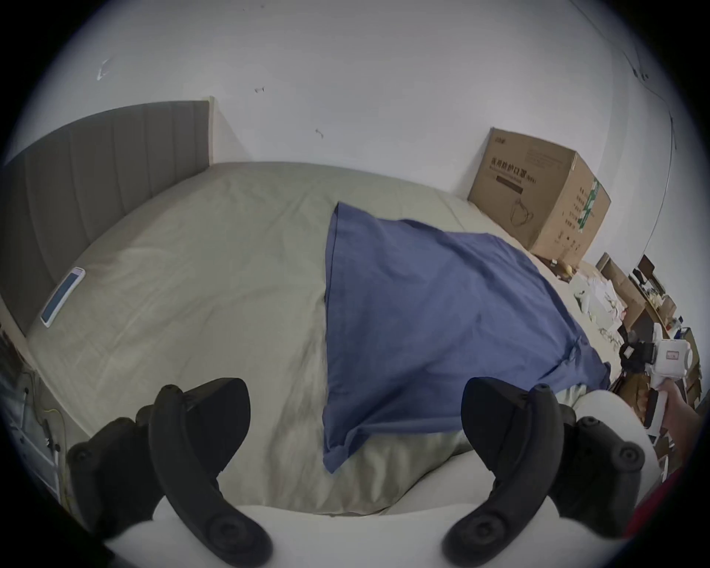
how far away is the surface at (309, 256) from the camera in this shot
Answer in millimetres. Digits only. 335
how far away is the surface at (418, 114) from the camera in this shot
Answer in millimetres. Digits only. 805
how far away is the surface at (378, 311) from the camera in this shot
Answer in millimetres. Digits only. 270
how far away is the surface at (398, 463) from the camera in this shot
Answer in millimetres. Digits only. 140
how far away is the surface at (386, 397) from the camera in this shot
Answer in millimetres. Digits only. 189
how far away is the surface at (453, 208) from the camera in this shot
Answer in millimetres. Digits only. 800
